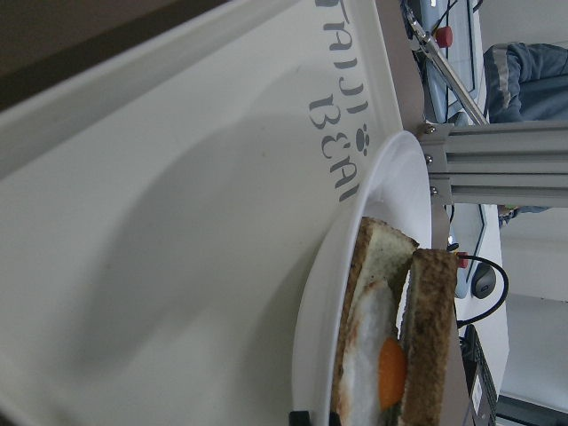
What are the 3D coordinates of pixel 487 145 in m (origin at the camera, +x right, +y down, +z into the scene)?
(0.155, -0.054, 0.314)

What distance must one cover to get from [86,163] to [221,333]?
93 mm

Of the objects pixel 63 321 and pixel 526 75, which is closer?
pixel 63 321

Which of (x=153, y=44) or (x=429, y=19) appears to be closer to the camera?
(x=153, y=44)

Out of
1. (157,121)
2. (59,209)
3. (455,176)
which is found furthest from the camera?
(455,176)

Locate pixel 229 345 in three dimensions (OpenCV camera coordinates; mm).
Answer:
(-25, 59, 187)

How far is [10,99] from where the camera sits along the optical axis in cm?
11.4

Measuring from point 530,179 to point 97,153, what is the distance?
301 mm

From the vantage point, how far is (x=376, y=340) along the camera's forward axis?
171 mm

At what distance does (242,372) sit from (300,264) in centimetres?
6.3

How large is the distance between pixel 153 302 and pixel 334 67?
166mm

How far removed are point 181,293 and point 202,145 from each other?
0.195 ft

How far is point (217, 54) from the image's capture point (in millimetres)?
170

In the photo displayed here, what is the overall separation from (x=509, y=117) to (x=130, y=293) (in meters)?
1.239

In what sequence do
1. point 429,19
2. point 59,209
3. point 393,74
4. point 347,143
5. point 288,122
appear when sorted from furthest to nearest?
point 429,19
point 393,74
point 347,143
point 288,122
point 59,209

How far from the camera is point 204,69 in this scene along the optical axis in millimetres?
166

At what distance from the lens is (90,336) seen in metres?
0.135

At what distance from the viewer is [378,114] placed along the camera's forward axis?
286 millimetres

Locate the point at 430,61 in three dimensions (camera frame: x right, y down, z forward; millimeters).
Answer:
(198, -208, 557)

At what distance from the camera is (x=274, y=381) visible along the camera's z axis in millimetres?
215

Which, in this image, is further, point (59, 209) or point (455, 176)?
point (455, 176)

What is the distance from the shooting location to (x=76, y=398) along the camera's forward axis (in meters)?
0.132

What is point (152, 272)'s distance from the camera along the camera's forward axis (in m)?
0.152
